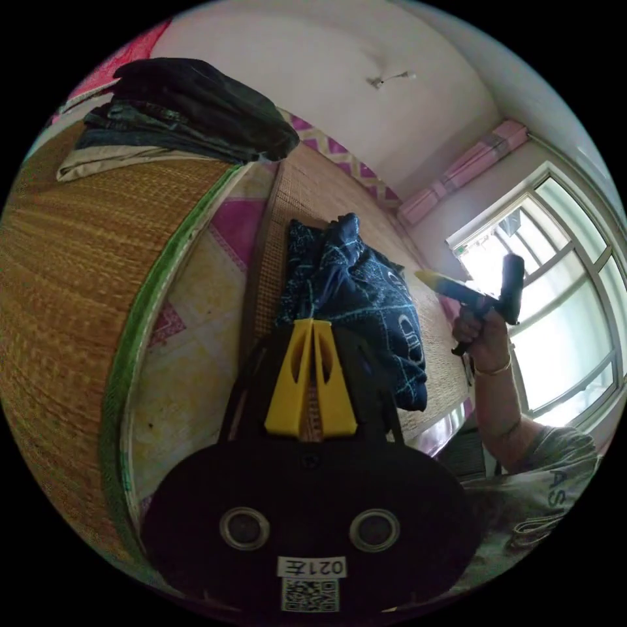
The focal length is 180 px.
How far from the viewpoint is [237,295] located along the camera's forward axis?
0.195 meters

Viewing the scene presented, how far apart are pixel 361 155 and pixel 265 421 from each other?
83.41 inches

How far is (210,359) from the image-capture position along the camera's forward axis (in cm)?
14.9

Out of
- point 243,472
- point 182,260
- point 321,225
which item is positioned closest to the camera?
point 243,472

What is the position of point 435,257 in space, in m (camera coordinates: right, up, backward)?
(1.134, 0.595, -1.497)

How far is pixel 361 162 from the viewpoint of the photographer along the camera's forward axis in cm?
139.6

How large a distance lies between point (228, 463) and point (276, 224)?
31.7 cm

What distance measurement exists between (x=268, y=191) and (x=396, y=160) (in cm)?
192.0

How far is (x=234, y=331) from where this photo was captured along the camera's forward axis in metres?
0.176

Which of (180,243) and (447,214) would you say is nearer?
(180,243)

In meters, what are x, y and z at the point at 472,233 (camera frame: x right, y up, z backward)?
(1.461, 0.809, -1.247)

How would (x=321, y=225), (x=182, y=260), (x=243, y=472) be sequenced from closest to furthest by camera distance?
(x=243, y=472) → (x=182, y=260) → (x=321, y=225)

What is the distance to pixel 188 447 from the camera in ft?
0.332

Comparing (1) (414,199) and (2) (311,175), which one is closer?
(2) (311,175)

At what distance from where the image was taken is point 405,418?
0.273m

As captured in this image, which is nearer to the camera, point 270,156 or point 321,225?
point 270,156

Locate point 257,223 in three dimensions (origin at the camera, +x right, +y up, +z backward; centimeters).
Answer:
(-9.8, 15.8, -26.9)

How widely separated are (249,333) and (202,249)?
0.408 ft

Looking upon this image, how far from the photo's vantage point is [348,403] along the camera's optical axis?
0.229ft

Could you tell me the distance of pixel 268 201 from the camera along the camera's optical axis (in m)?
0.301

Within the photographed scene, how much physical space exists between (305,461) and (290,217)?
0.366 meters

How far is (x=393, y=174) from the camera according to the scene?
148.9cm

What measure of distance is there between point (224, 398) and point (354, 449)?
13.3 cm
